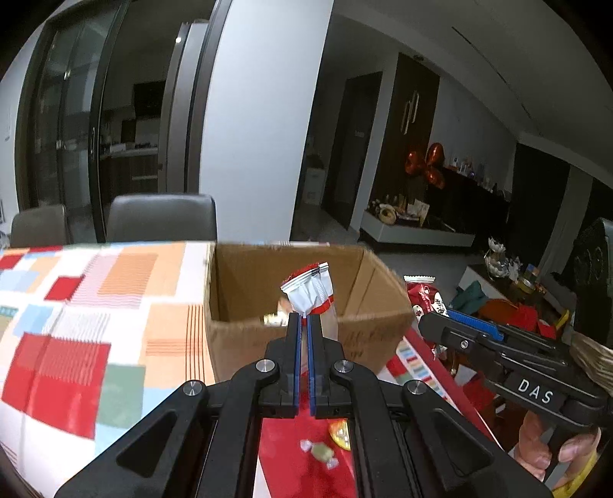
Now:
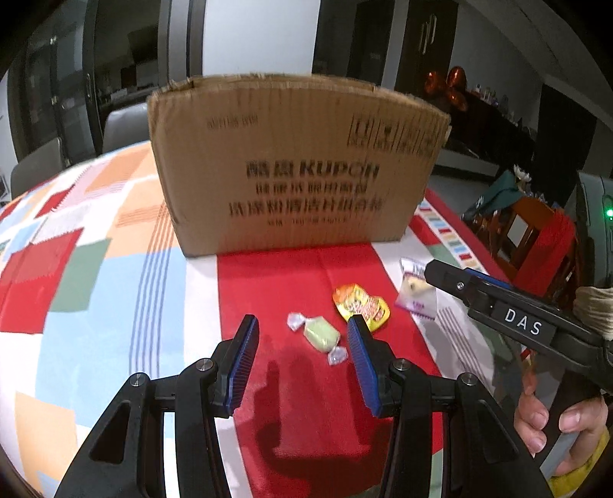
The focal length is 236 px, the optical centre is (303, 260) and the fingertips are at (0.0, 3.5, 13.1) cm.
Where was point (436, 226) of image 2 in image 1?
[405, 356]
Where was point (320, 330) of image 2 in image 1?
[321, 450]
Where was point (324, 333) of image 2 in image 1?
[324, 451]
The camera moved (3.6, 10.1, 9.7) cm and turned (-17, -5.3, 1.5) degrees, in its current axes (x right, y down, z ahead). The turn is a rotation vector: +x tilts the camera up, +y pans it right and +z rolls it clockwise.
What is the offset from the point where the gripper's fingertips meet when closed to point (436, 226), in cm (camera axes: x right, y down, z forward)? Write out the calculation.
Match in image 1: (405, 356)
Lens distortion: too large to triangulate
Depth ≈ 28.8 cm
Right of the camera ≈ 18.5 cm
Down from the camera ≈ -4.7 cm
From the fingertips = (right, down, depth) - fingertips = (18.5, -4.7, 28.8) - (0.0, 3.5, 13.1) = (18.5, -8.2, 15.7) cm
If I closed now, would that point be between the fingertips? no
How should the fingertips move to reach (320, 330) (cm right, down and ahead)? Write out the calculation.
Match in image 1: (321, 450)
Lens distortion: too large to triangulate
Depth ≈ 16.2 cm
Right of the camera ≈ 1.2 cm
Down from the camera ≈ 5.0 cm
From the fingertips = (right, down, depth) - fingertips = (1.2, 5.0, 16.2) - (0.0, 3.5, 13.1) = (1.2, 1.5, 3.1) cm
If I closed now, would that point be between the fingertips? no
